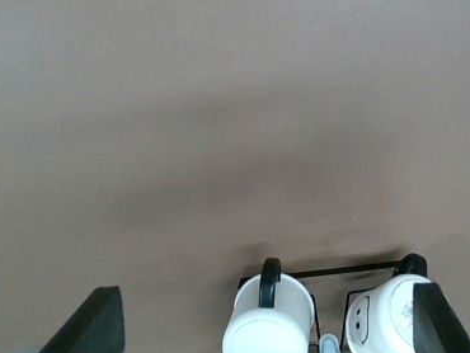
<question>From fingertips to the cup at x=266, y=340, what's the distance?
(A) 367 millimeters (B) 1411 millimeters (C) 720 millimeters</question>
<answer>A</answer>
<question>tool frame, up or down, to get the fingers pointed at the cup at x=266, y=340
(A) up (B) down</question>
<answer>B</answer>
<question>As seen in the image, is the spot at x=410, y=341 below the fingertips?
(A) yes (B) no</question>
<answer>A</answer>
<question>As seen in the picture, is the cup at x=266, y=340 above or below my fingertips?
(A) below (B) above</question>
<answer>A</answer>
